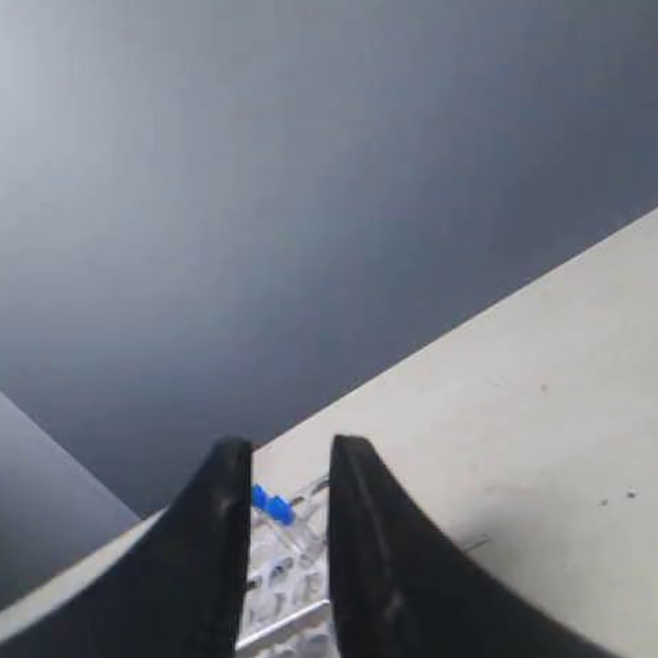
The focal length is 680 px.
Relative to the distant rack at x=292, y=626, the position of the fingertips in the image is higher.
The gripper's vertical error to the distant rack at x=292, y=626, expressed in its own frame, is 0.22 metres down.
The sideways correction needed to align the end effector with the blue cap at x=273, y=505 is 0.01 metres left.
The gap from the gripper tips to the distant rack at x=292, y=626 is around 0.28 metres.
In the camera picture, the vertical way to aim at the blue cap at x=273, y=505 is down.
